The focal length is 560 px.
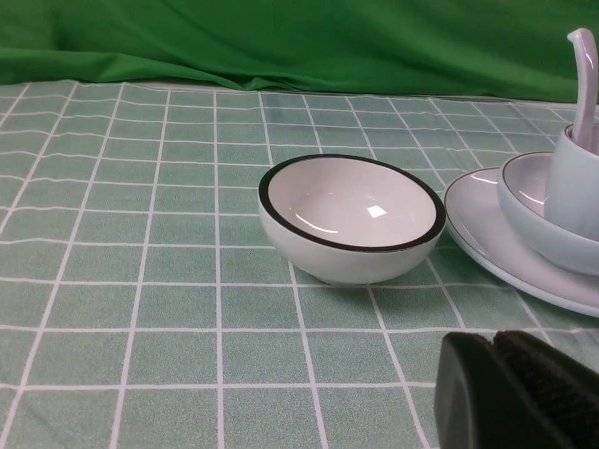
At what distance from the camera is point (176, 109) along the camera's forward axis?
54.8 cm

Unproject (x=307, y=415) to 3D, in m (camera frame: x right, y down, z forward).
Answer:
(0.004, 0.092, 0.271)

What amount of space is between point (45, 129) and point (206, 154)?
0.143m

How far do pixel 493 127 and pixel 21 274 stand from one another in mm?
469

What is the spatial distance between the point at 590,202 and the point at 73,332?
31.0 centimetres

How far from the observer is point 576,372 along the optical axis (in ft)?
0.315

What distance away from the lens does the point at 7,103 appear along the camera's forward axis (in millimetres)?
512

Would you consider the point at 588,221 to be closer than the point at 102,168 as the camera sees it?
Yes

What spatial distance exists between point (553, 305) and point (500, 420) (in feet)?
0.997

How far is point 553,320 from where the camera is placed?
0.352 m

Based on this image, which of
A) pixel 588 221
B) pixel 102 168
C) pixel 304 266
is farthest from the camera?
pixel 102 168

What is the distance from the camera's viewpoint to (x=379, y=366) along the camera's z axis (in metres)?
0.302

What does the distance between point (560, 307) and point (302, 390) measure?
0.181 m

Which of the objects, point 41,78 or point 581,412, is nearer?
point 581,412

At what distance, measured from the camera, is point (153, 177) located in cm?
43.7

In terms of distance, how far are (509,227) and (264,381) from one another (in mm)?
224

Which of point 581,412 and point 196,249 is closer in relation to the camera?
point 581,412

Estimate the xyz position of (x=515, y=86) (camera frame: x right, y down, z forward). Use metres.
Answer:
(0.245, -0.157, 0.662)

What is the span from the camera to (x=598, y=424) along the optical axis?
8.6cm

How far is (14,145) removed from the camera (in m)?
0.451

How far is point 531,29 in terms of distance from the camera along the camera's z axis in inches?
25.05

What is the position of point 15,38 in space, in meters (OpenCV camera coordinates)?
(-0.286, -0.187, 0.558)

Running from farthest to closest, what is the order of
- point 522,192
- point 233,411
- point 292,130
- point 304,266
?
point 292,130, point 522,192, point 304,266, point 233,411
